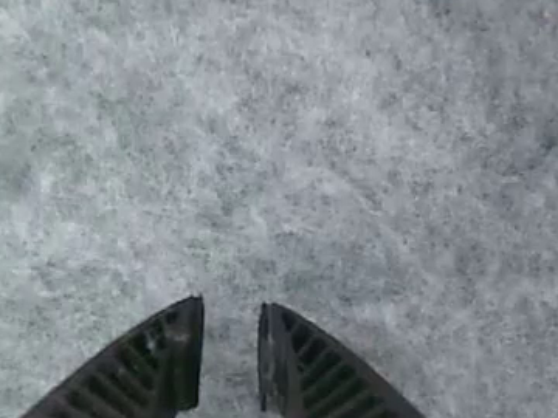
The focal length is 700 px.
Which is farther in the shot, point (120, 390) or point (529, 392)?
point (529, 392)

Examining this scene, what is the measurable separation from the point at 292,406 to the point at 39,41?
8.8 centimetres

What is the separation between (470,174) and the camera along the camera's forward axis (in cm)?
15.2

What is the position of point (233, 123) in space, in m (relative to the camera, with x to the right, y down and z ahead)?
(-0.009, -0.018, 0.145)

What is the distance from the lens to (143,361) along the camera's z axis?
0.361 ft

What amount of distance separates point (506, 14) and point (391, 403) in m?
0.09

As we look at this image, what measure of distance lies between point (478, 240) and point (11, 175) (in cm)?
9.7

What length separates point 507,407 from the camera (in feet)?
0.49

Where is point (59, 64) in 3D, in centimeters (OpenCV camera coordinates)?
(-4.4, -2.9, 14.1)

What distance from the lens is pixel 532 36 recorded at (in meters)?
0.16

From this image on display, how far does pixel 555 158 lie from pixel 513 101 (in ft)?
0.05

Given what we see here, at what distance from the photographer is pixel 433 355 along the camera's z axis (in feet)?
0.48

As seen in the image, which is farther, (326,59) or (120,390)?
(326,59)

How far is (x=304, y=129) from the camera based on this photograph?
0.15 m

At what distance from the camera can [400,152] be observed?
0.15 meters

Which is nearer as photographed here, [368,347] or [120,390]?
[120,390]

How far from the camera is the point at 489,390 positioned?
0.15 meters

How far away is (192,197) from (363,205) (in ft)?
0.12

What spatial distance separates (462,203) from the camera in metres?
0.15

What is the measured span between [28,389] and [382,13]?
0.347ft

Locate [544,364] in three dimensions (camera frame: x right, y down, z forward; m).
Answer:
(0.056, 0.033, 0.150)
